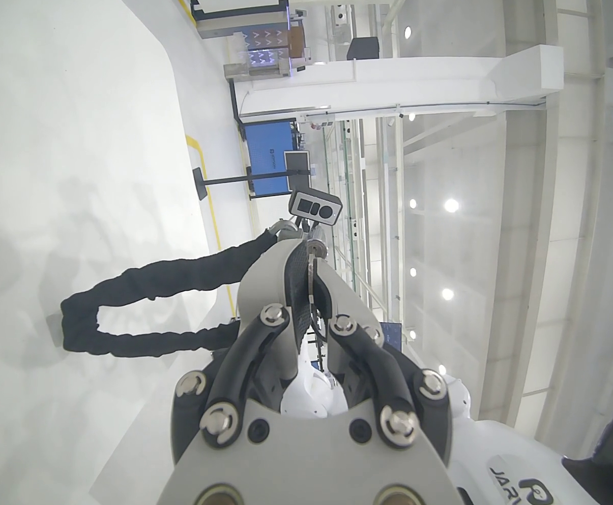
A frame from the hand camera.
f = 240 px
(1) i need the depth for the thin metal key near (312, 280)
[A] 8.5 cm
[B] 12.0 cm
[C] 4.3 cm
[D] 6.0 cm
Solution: [B]
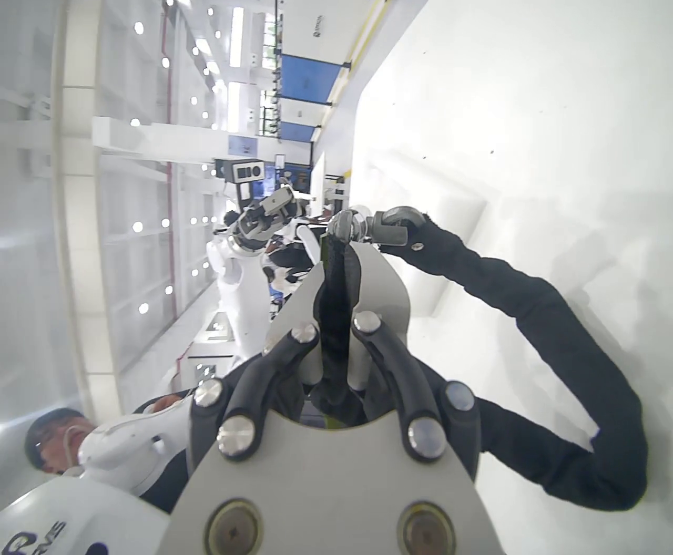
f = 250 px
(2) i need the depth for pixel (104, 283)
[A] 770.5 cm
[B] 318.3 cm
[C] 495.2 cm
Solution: [B]
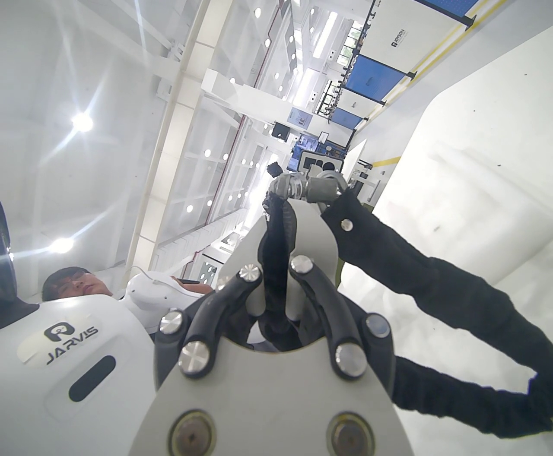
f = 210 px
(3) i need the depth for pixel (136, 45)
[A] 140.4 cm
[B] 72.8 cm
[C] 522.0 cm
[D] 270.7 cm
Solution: [D]
